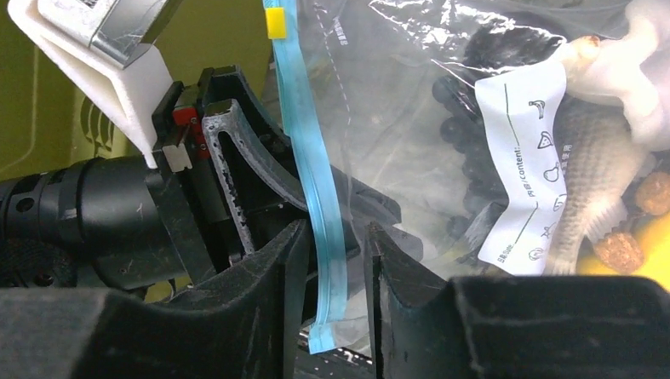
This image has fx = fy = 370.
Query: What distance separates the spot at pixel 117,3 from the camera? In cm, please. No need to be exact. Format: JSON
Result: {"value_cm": 10}
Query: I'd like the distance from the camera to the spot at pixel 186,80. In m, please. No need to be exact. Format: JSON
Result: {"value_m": 0.23}
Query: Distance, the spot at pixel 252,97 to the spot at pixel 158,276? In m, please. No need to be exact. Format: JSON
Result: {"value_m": 0.09}
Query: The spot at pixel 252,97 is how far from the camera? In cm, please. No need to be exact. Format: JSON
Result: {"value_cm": 17}
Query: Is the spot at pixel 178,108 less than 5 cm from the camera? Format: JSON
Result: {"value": false}
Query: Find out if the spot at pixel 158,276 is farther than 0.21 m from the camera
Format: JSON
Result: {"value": false}
